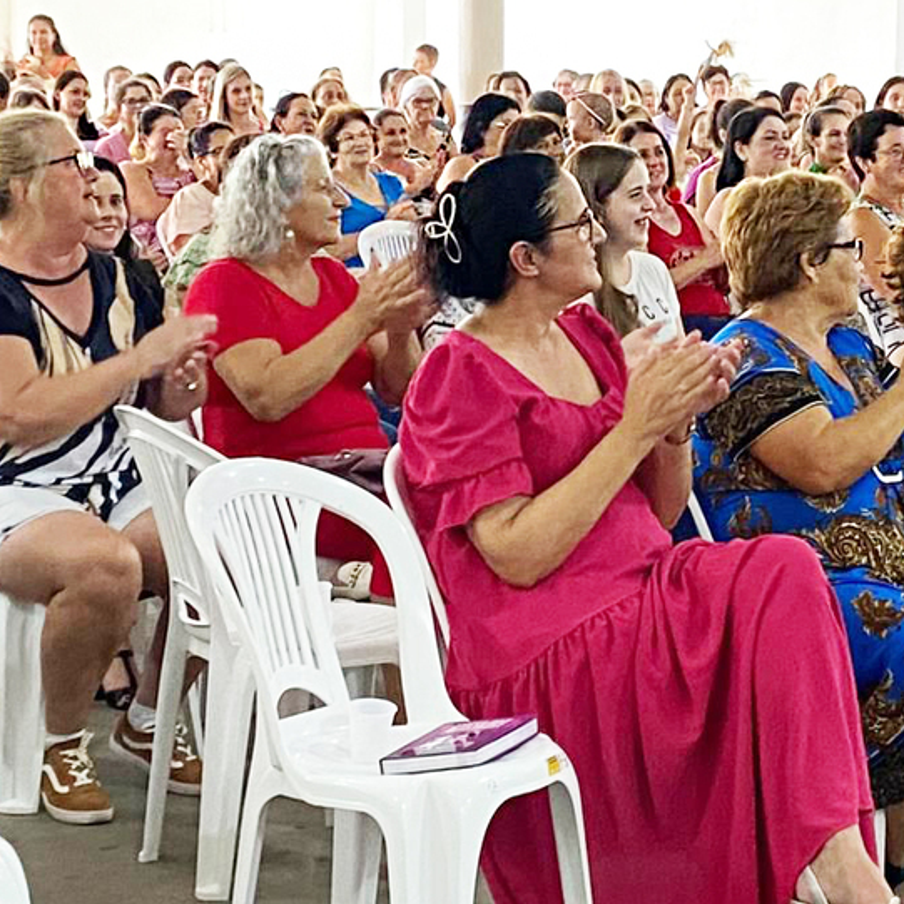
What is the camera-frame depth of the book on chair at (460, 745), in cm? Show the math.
Edges: (381, 758), (539, 732)
Real size parallel to the image plane ≈ 19.1 cm
Size in pixels = √((539 − 381)² + (758 − 732)²) = 160 px
Focal length ≈ 2420 px
Depth = focal length × real size / size in pixels = 2420 × 19.1 / 160 = 288.9 cm
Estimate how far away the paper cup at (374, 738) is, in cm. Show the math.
Edges: (375, 698), (375, 769)
Real size parallel to the image plane ≈ 8.8 cm
Size in pixels = 769 − 698 = 71 px
Depth = focal length × real size / size in pixels = 2420 × 8.8 / 71 = 299.9 cm
